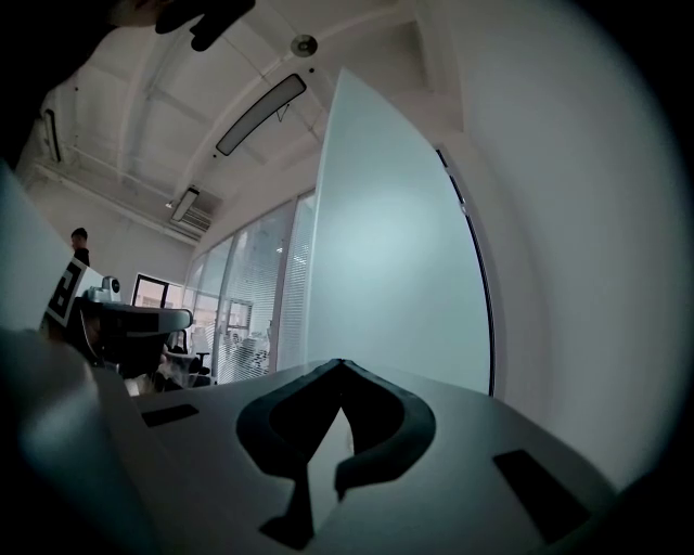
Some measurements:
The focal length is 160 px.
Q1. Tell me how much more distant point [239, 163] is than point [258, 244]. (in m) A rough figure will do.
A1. 0.6

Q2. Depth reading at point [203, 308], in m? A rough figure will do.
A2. 2.0

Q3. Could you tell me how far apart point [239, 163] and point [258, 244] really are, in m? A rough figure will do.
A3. 1.9

